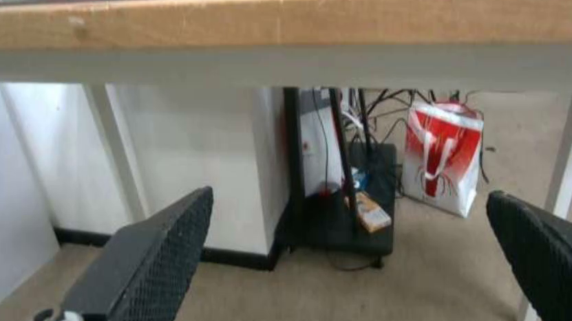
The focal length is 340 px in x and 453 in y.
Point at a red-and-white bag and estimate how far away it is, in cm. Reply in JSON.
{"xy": [443, 133], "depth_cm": 126.1}
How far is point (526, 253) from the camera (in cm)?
10.0
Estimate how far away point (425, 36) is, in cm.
17.4
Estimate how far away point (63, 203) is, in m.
1.250
